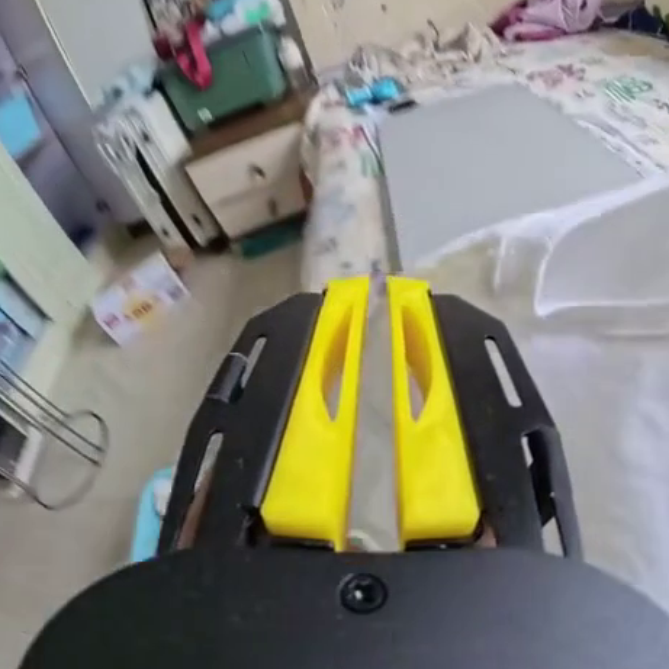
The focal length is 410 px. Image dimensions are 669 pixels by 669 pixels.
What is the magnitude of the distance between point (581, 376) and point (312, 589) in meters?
0.406

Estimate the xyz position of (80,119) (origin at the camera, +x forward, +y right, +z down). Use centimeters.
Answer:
(171.6, -136.9, -105.6)

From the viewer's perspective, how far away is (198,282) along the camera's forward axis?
5.643 ft

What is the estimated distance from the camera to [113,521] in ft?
3.477

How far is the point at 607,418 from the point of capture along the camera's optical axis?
333 millimetres

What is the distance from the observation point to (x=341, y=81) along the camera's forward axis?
4.288ft

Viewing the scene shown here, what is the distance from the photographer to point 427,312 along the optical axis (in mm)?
104

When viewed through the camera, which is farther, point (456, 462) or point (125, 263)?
point (125, 263)

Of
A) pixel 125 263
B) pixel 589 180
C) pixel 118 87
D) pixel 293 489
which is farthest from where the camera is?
pixel 125 263

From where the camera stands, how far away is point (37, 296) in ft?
5.158

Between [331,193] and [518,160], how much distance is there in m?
0.406

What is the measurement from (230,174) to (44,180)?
133.7 centimetres

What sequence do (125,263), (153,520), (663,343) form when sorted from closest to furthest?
(663,343), (153,520), (125,263)

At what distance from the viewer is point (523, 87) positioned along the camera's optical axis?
0.909 m

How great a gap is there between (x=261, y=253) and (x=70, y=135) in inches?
52.57

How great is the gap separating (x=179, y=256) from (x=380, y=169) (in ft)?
4.083

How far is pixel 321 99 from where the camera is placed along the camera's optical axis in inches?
51.14

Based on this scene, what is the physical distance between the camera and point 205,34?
4.091 ft

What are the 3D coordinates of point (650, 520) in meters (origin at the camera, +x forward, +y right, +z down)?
(0.260, 0.257, 0.169)

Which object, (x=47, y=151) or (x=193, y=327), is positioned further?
(x=47, y=151)

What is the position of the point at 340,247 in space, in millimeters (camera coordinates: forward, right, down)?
(724, 9, -156)

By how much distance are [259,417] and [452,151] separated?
850mm

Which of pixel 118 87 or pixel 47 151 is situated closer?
pixel 118 87
